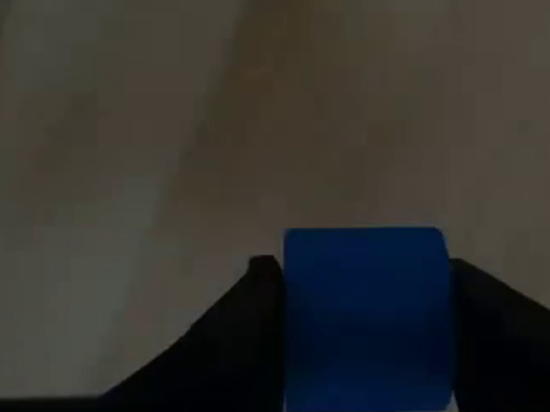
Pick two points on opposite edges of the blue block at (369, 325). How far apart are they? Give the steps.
True size ≈ 3.1 cm
Edges: (367, 228), (371, 410)
Apparent size = √((371 - 367)² + (410 - 228)²) = 182 px
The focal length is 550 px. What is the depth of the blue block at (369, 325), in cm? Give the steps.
Depth = focal length · true size / apparent size = 550 · 3.1 / 182 = 9.4 cm
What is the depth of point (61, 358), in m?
0.15
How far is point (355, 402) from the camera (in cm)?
9.1
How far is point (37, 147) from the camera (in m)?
0.13
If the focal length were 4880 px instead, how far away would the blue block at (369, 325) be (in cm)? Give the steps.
Depth = focal length · true size / apparent size = 4880 · 3.1 / 182 = 83.1 cm
